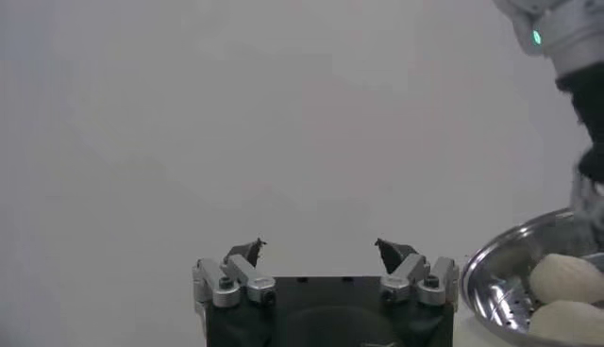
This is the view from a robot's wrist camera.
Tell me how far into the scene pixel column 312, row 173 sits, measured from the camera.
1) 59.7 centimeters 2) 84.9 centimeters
1)
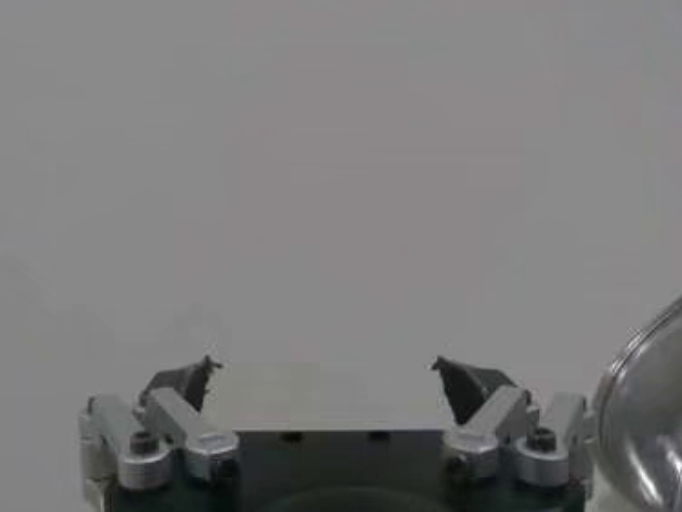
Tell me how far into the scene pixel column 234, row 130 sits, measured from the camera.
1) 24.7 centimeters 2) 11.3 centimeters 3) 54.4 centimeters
3)
